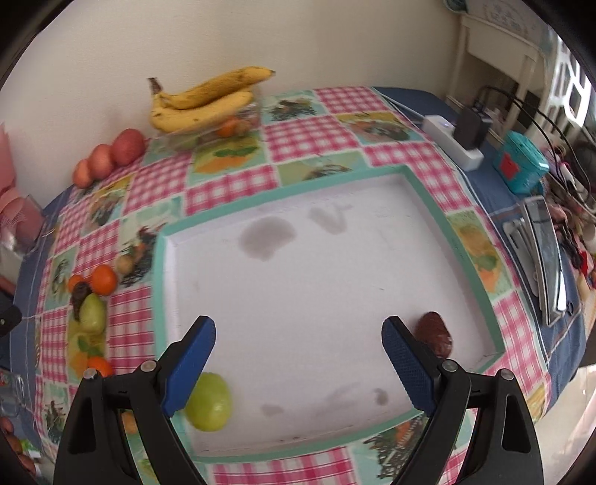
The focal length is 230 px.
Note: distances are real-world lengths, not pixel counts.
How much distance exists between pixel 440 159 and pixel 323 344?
29.7 cm

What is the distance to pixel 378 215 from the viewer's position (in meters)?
0.234

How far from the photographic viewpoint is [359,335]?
0.181 m

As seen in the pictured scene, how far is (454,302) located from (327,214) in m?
0.161

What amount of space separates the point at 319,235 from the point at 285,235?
1.37 inches

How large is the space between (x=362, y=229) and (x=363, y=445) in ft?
0.675

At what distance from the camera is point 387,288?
197 millimetres

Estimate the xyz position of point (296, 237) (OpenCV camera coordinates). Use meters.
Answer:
(0.000, -0.019, 0.230)

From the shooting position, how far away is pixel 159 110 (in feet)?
0.854

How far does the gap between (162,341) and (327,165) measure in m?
0.268

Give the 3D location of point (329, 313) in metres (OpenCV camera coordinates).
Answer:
(0.028, 0.049, 0.192)

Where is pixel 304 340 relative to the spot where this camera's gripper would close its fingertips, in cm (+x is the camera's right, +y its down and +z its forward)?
(0.5, 3.4, 5.4)

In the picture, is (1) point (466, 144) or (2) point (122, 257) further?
(1) point (466, 144)

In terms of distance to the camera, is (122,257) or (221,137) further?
(221,137)

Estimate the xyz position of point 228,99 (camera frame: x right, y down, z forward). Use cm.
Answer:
(-10.5, -24.0, 28.0)

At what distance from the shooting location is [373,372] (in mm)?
165

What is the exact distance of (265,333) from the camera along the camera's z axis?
18.9cm

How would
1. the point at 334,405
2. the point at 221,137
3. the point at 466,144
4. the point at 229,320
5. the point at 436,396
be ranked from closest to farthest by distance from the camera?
1. the point at 436,396
2. the point at 334,405
3. the point at 229,320
4. the point at 466,144
5. the point at 221,137

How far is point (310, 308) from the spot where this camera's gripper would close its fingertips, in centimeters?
6.8

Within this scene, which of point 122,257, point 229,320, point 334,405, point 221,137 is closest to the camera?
point 334,405

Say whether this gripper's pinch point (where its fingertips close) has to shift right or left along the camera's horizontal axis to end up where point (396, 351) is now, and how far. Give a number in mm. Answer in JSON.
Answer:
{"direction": "right", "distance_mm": 43}

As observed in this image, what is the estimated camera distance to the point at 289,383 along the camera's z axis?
167 millimetres

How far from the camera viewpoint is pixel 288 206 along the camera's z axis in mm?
245

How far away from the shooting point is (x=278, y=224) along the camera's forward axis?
0.784ft

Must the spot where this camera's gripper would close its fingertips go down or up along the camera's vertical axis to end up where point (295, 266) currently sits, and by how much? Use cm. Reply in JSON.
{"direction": "up", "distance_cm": 2.7}

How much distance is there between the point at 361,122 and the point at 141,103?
451 mm

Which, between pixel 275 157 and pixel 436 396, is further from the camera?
pixel 275 157
